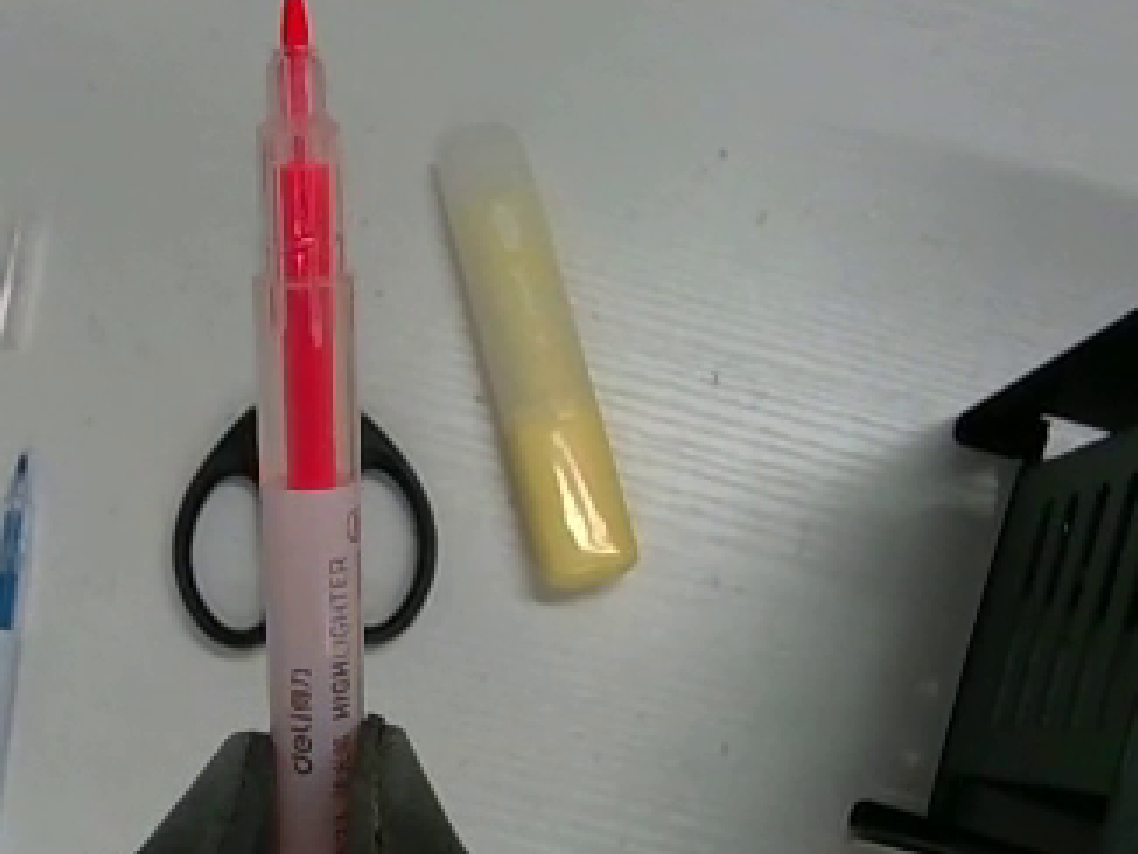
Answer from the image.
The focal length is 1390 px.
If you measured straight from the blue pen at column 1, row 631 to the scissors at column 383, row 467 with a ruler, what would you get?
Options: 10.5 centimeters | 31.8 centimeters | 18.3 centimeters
10.5 centimeters
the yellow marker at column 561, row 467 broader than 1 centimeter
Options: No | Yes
Yes
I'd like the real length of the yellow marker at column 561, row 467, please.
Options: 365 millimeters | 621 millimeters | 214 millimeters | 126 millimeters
126 millimeters
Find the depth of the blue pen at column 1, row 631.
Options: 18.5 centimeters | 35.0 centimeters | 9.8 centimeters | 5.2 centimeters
35.0 centimeters
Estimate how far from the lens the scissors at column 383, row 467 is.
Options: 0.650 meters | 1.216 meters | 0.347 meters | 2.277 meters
0.347 meters
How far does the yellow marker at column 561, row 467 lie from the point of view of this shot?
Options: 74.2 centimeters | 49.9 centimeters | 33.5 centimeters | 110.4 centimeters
33.5 centimeters
